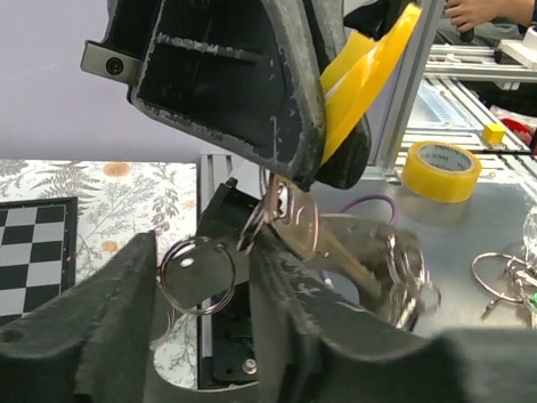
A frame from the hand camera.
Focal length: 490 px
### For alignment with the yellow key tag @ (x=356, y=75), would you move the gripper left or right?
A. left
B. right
B

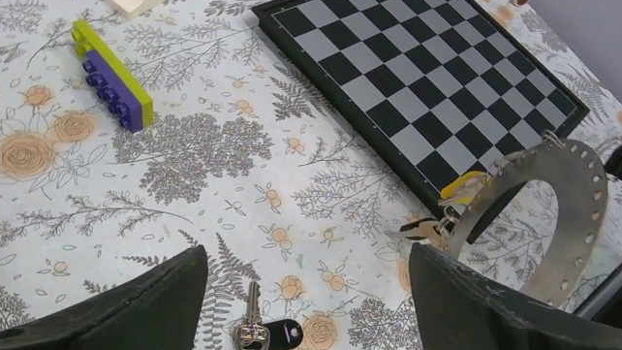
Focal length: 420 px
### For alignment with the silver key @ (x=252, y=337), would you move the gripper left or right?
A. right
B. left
B

